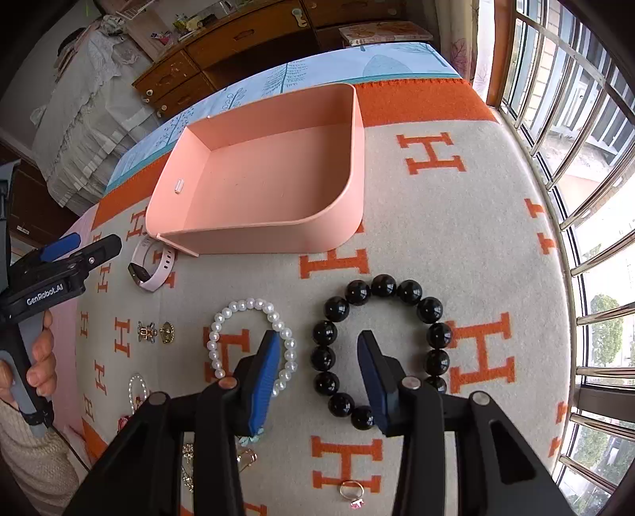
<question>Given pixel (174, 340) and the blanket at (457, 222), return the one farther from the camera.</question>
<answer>Pixel (174, 340).</answer>
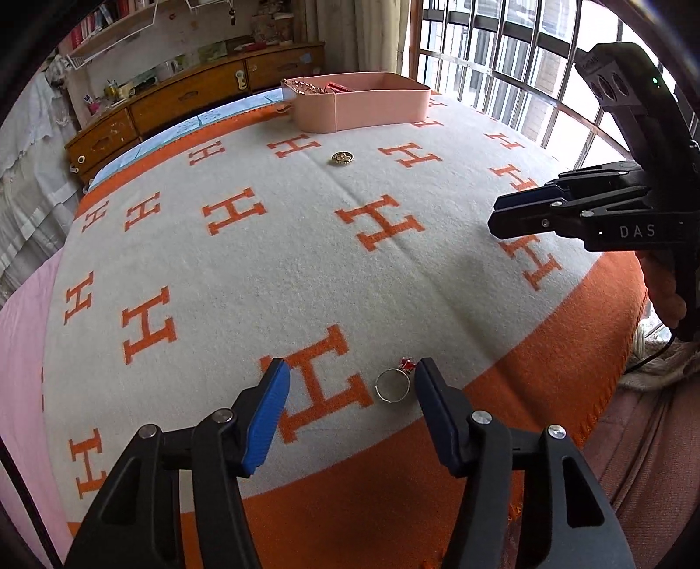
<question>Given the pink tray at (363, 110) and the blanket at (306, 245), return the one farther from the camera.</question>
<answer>The pink tray.</answer>
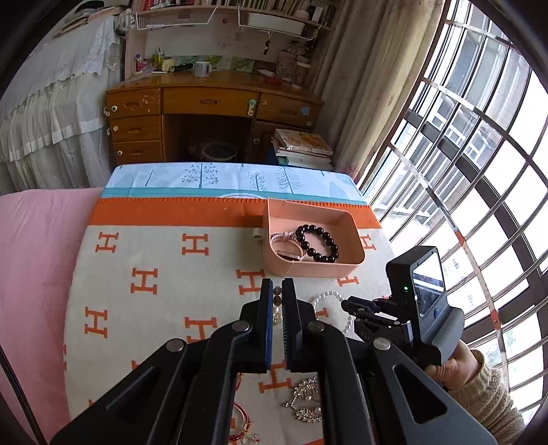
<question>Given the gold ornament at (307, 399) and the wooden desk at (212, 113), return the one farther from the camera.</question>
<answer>The wooden desk.</answer>
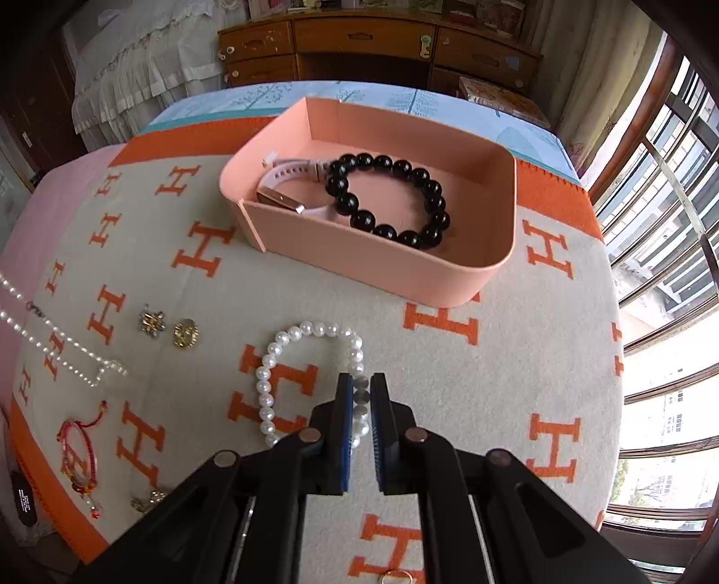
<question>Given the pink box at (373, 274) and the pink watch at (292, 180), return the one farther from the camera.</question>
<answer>The pink watch.</answer>
